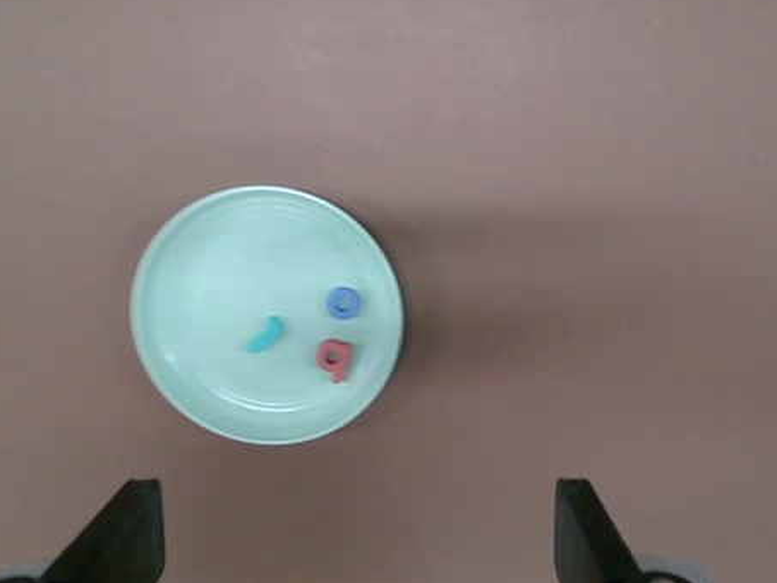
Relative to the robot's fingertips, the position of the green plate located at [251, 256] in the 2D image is higher.
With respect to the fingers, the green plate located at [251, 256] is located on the left.
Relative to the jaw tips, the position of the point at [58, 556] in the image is lower.
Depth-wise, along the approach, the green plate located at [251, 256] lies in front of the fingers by 336 millimeters.
